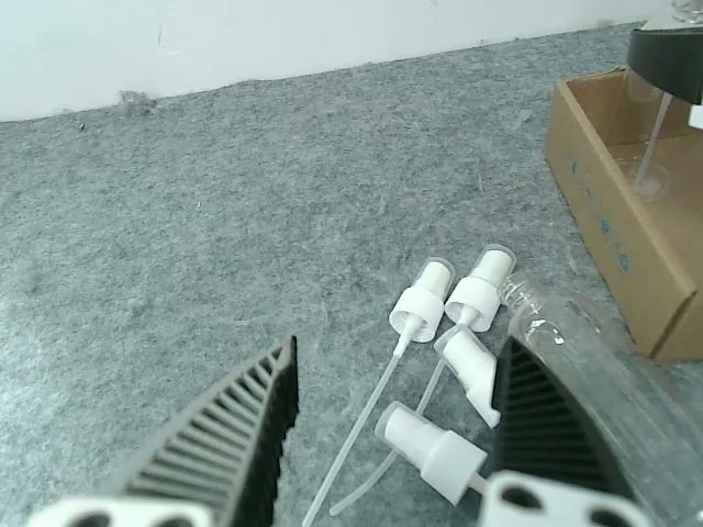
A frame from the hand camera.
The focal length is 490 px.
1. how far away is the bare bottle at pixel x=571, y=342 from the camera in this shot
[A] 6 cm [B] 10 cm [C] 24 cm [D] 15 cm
[C]
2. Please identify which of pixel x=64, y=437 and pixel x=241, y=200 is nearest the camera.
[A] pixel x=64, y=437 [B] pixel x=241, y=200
[A]
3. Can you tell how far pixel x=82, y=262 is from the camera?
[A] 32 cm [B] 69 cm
[A]
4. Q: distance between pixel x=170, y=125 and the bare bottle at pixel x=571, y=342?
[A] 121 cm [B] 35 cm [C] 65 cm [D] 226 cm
[B]
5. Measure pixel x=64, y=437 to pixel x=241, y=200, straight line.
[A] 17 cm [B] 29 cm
[A]
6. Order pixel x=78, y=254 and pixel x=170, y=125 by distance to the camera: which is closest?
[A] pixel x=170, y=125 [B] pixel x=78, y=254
[B]
